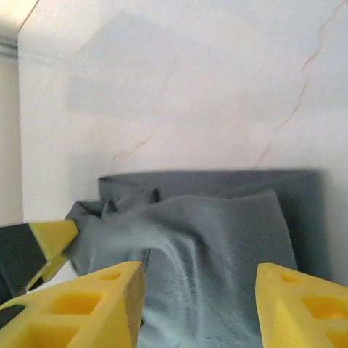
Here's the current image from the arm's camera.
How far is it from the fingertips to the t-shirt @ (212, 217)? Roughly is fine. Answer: ~2 inches.
